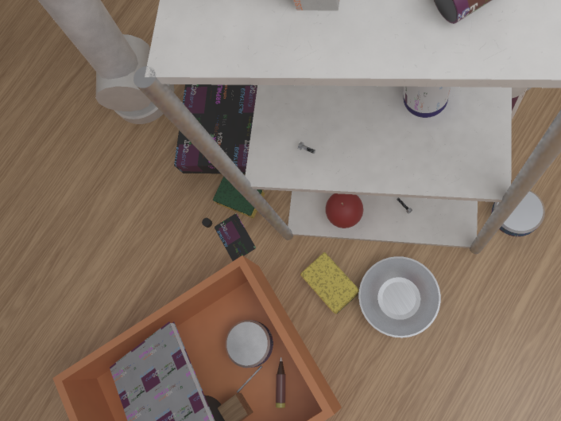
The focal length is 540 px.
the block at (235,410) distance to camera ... 96.0cm
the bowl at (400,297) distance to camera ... 98.9cm
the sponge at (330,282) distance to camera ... 99.5cm
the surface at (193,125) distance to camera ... 54.4cm
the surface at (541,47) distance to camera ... 39.4cm
